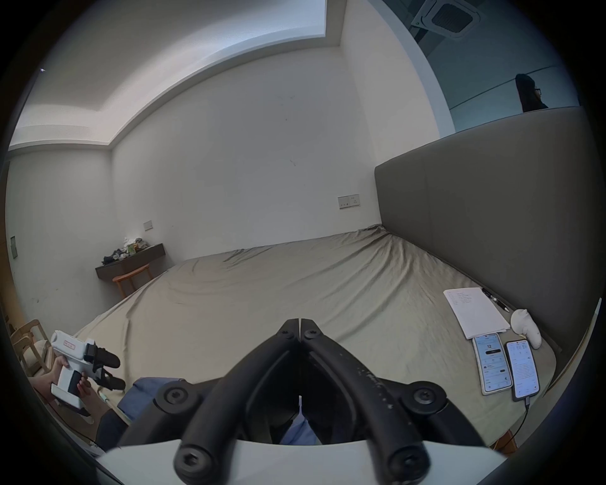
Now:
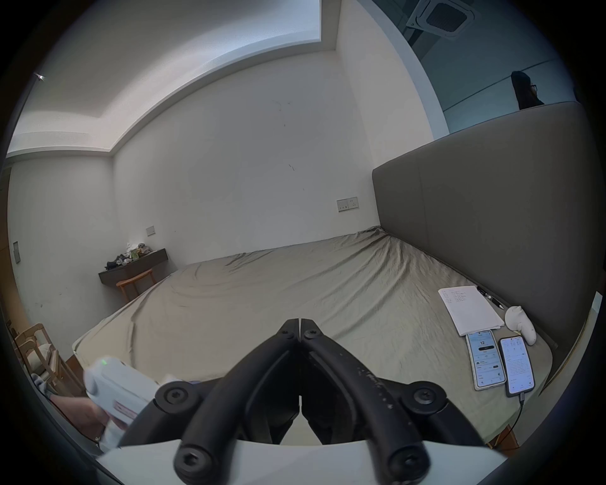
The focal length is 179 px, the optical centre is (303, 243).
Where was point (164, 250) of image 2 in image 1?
[161, 245]
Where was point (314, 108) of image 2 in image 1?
[317, 103]
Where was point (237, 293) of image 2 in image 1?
[235, 290]
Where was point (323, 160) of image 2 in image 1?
[325, 156]
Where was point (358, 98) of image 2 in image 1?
[362, 94]
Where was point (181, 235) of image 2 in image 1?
[179, 230]
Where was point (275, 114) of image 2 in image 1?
[277, 108]
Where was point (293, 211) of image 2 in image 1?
[293, 207]
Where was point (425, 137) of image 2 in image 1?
[431, 135]
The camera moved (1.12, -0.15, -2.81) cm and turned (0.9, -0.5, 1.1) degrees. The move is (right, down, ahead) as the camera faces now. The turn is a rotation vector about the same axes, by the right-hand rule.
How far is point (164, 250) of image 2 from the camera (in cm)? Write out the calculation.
In image 1: (161, 245)
Lens distortion: too large to triangulate
Depth by eye: about 166.9 cm
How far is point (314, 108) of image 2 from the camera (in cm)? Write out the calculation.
In image 1: (317, 103)
Lens distortion: too large to triangulate
Depth by eye: about 126.6 cm
